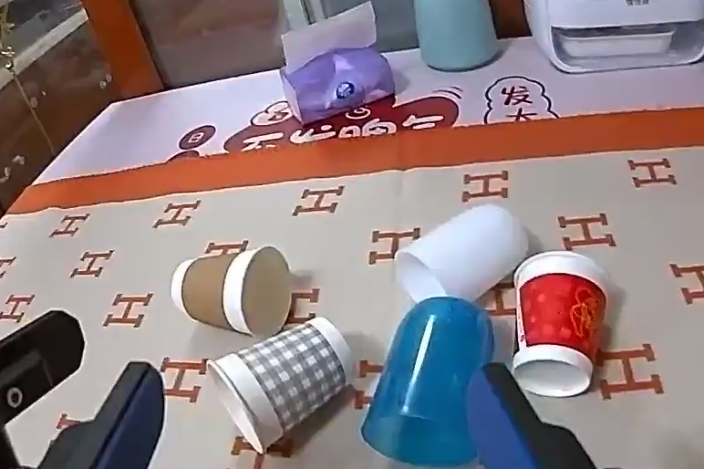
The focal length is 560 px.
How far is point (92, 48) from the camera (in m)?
1.068
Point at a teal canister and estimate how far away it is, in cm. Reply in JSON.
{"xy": [452, 9], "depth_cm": 69.3}
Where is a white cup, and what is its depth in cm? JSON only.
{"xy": [468, 252], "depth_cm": 40.2}
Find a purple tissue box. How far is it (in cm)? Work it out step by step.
Location: (341, 79)
Edge pixels: (285, 98), (387, 64)
Size in the image = sqrt((387 - 285)**2 + (98 - 64)**2) = 108 px
Actual size ~ 14.3 cm
Distance = focal length * actual size / size in the image = 560 * 14.3 / 108 = 74.1 cm
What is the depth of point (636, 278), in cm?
39.5
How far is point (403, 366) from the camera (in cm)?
34.1
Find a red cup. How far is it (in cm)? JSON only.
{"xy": [564, 294], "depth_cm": 33.3}
